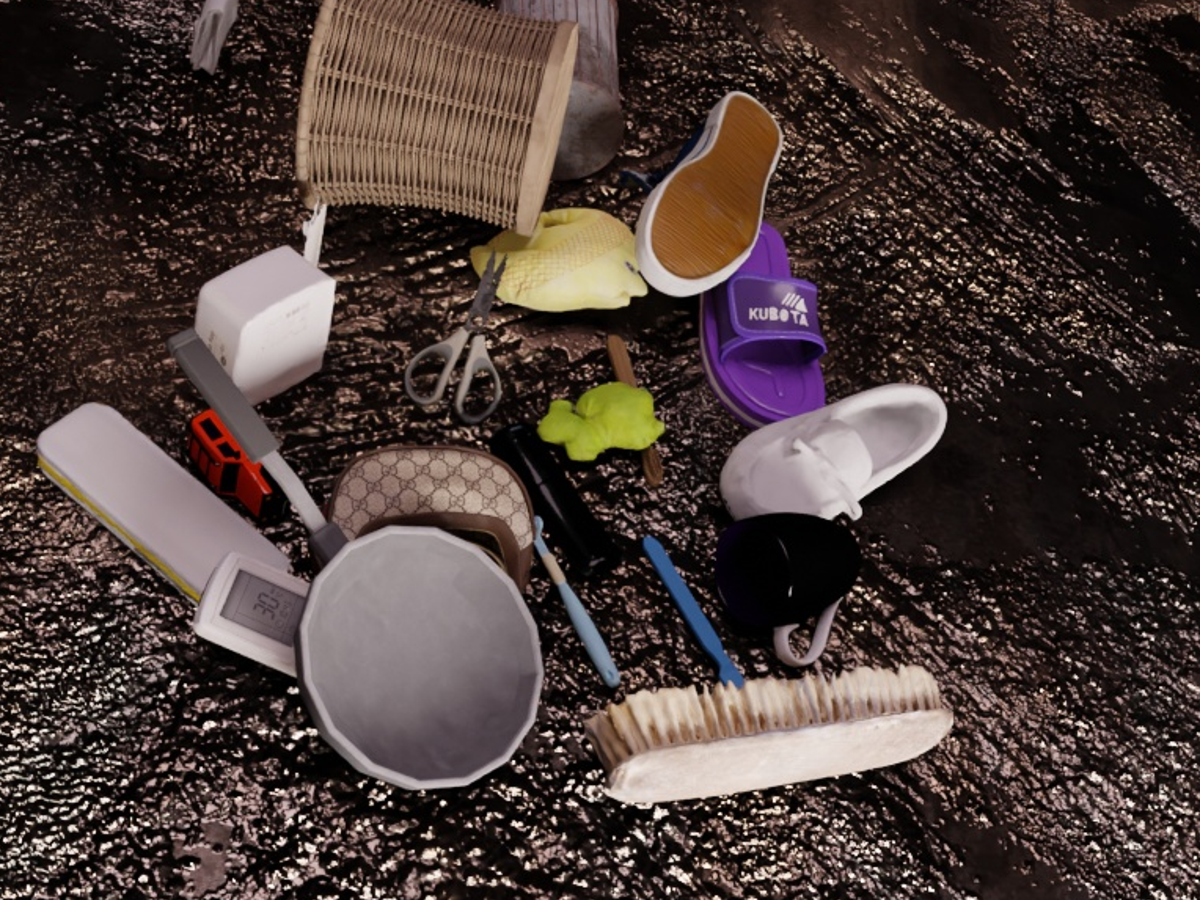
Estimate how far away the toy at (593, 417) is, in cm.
119.1
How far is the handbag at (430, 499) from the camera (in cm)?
105.1
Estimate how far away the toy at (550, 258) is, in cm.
130.5
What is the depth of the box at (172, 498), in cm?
102.0
